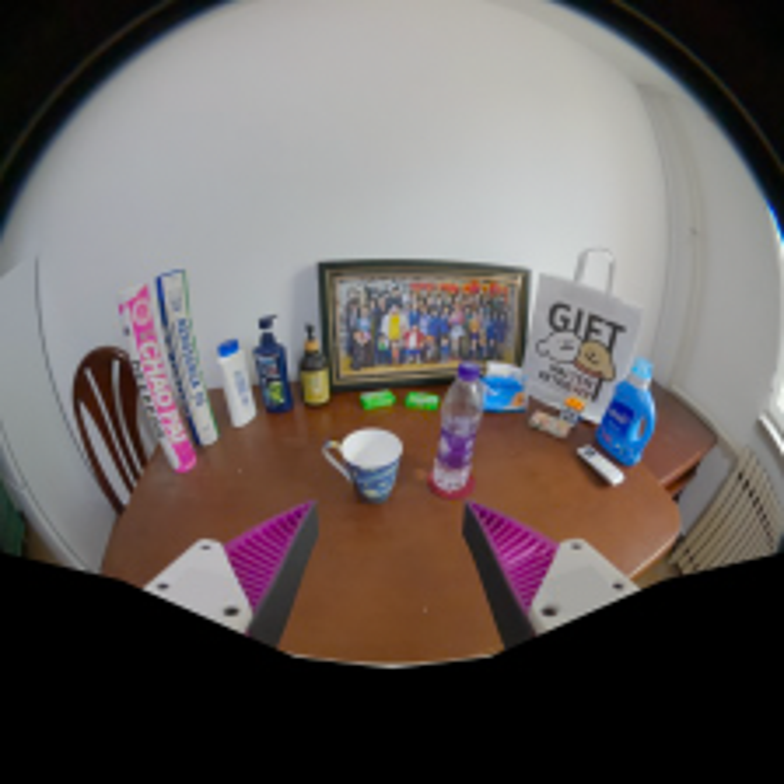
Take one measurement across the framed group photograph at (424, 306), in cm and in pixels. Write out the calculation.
Real span ≈ 32.1 cm
Endpoints: (421, 265), (430, 381)
Span in the image = √((430 - 421)² + (381 - 265)²) = 116 px
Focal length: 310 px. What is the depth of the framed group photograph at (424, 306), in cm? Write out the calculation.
Distance from the camera = focal length · real span / span in the image = 310 · 32.1 / 116 = 85.8 cm
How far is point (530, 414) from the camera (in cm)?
74.4
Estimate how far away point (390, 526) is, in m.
0.456
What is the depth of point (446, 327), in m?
0.832
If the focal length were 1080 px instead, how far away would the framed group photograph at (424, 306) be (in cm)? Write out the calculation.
Distance from the camera = focal length · real span / span in the image = 1080 · 32.1 / 116 = 298.9 cm
